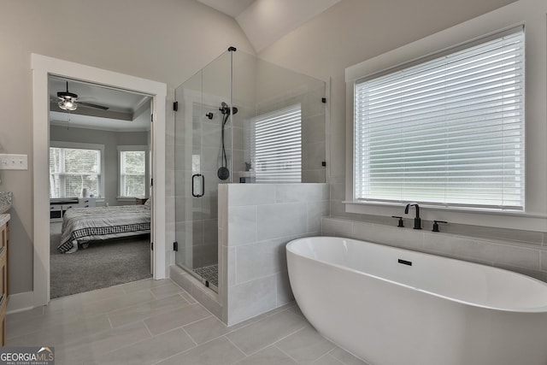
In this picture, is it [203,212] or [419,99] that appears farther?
[203,212]

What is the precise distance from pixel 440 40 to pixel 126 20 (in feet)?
9.54

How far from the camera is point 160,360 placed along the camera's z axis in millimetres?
1649

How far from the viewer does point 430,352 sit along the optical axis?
1271 millimetres

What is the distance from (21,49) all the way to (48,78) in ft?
0.87

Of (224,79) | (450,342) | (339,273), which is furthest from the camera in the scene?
(224,79)

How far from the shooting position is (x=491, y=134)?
1.80 meters

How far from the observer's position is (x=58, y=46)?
2443 mm

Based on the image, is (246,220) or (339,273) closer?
(339,273)

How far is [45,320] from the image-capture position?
2.12 metres

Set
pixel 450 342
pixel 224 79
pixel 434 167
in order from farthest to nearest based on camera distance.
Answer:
pixel 224 79 → pixel 434 167 → pixel 450 342

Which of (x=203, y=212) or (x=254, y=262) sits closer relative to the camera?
(x=254, y=262)

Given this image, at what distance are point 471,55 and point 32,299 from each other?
3.93 metres

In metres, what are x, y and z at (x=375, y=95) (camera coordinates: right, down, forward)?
(0.93, -0.79, 2.47)

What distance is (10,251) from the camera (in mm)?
2258

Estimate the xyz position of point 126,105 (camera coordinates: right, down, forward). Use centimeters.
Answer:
(-331, -174, 616)

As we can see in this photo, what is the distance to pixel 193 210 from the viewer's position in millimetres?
2912

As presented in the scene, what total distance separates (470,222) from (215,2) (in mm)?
3515

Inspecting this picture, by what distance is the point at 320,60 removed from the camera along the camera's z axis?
297 centimetres

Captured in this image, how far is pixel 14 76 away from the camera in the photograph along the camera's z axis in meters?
2.26

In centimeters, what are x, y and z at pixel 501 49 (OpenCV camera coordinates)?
(147, -86, 176)

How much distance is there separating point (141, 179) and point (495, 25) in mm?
7999

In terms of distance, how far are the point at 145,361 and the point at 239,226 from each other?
3.31ft
